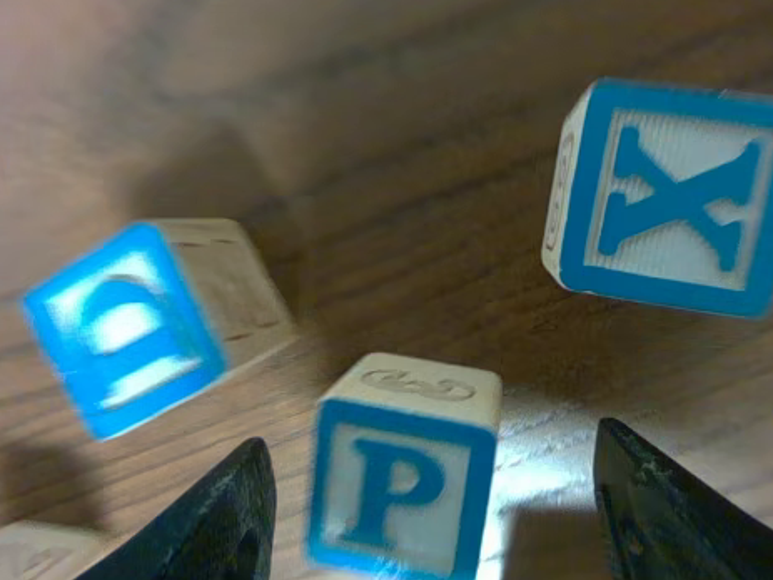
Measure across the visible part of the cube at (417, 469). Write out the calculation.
Actual span ≈ 2.9 cm
Edge pixels: (317, 454), (490, 480)
Apparent span = √((490 - 317)² + (480 - 454)²) = 175 px
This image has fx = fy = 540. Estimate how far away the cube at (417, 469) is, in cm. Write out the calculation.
Depth = focal length · actual span / apparent span = 540 · 2.9 / 175 = 8.9 cm
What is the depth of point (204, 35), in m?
0.118
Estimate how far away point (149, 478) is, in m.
0.131
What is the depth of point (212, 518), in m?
0.069
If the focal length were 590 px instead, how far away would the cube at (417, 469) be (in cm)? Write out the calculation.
Depth = focal length · actual span / apparent span = 590 · 2.9 / 175 = 9.8 cm
